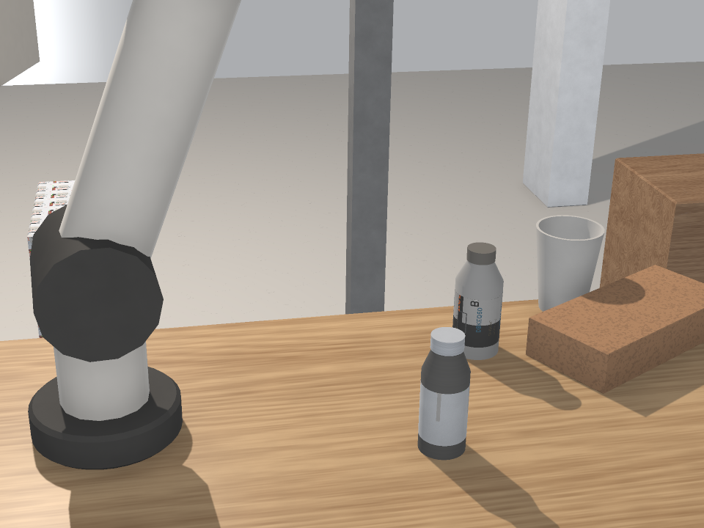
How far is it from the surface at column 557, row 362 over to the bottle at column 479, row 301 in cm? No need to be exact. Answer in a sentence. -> That's roughly 10cm.
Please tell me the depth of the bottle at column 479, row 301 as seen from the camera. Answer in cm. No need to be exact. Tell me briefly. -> Somewhere near 109cm.
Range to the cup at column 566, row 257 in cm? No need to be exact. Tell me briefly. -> Somewhere near 118cm.
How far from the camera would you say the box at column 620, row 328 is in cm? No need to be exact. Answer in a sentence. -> Its depth is about 110cm.
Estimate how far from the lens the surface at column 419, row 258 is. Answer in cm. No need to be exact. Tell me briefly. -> Depth: 331cm.
